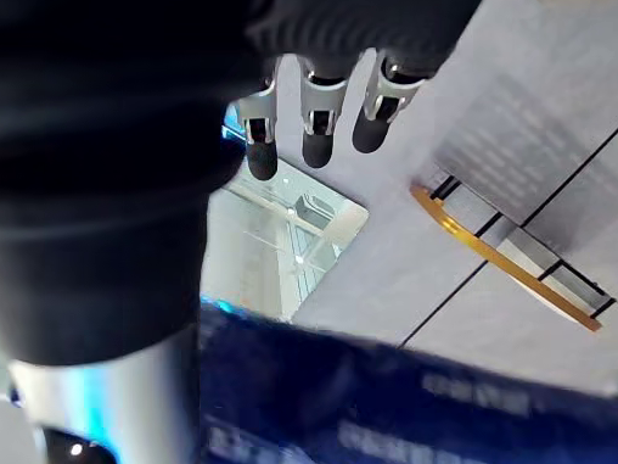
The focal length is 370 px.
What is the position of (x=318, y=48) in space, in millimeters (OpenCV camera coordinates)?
(1, -31, 65)

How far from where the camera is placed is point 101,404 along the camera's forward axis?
0.064 meters

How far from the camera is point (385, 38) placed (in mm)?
69

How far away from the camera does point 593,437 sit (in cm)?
10.5

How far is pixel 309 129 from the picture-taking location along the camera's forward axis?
0.569 feet

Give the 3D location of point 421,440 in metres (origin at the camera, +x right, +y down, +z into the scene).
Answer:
(0.031, 0.057, 0.103)

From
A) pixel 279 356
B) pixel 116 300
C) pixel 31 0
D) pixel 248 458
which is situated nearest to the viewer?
pixel 31 0

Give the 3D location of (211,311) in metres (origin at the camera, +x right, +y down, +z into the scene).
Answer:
(-0.037, 0.030, 0.133)

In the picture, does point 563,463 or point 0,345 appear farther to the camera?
point 563,463

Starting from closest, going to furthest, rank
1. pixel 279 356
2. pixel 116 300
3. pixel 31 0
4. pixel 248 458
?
pixel 31 0
pixel 116 300
pixel 248 458
pixel 279 356

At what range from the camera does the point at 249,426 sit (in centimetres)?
10.3

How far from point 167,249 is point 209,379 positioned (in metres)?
0.068

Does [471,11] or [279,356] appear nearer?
[471,11]

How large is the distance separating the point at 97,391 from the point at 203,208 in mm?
39

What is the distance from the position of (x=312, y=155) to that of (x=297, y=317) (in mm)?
451

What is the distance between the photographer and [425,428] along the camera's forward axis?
10.5 cm

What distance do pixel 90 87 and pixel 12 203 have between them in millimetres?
19

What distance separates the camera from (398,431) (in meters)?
0.104

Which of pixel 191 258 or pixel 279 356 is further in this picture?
pixel 279 356

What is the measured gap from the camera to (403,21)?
0.219 feet

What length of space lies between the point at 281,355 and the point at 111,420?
62 millimetres

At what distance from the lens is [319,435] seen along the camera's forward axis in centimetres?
10.3

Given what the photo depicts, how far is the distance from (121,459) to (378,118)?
0.452ft
